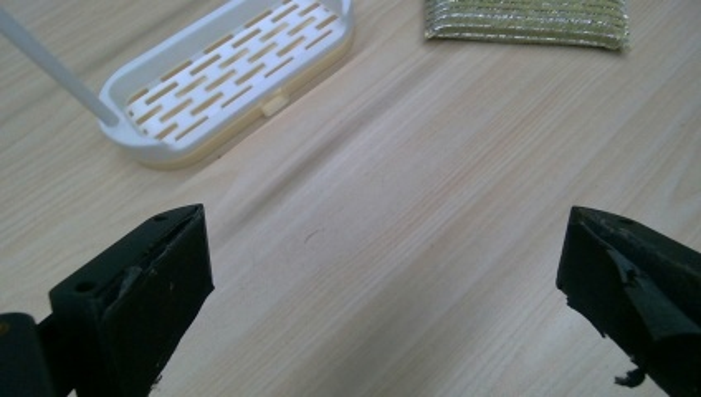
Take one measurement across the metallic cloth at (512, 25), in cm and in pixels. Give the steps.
Actual span ≈ 12.4 cm
Edge pixels: (427, 25), (627, 25)
Span in pixels = 627 − 427 = 200 px
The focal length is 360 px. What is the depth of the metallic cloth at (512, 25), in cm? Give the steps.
Depth = focal length × actual span ÷ span in pixels = 360 × 12.4 ÷ 200 = 22.3 cm
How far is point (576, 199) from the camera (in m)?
0.188
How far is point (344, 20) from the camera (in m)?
0.219
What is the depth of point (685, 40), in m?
0.224
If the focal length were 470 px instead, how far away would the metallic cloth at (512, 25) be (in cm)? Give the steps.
Depth = focal length × actual span ÷ span in pixels = 470 × 12.4 ÷ 200 = 29.1 cm
